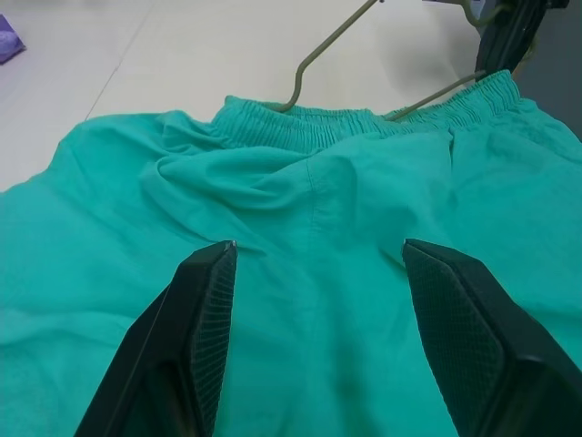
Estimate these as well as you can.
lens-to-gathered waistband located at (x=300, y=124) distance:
9in
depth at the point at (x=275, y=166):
8in
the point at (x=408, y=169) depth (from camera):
7in
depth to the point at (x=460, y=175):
8in
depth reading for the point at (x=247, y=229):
8in
